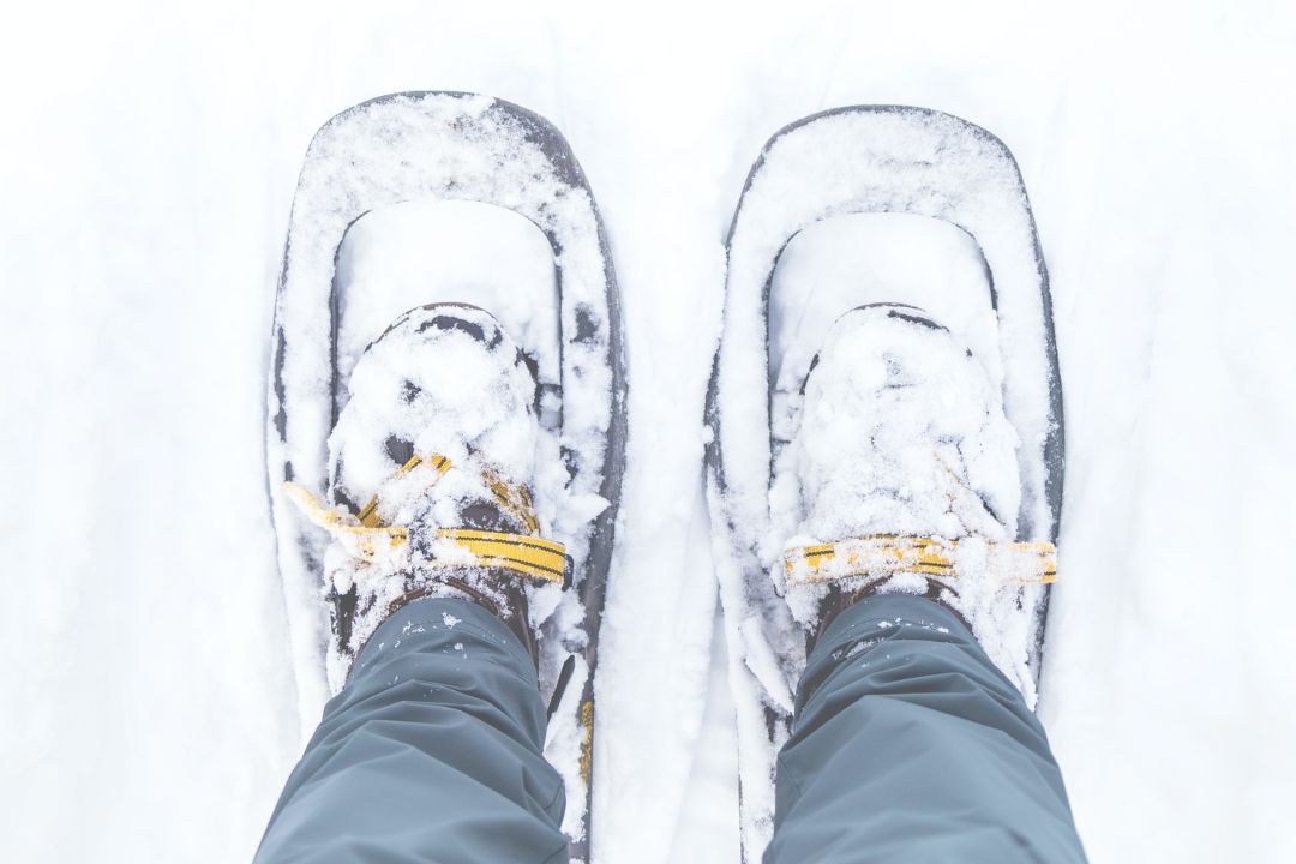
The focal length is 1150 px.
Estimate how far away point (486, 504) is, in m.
0.644
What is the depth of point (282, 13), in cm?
72.9
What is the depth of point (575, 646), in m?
0.680
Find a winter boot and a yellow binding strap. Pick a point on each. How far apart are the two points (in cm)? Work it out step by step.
Winter boot: at (435, 479), depth ≈ 64.3 cm
Yellow binding strap: at (444, 539), depth ≈ 60.7 cm
Gap in the image plane ≈ 3.2 cm
Depth gap = 64.3 - 60.7 = 3.6 cm
Straight-line distance = √(gap in the image plane² + depth gap²) = √(3.2² + 3.6²) = 4.8 cm
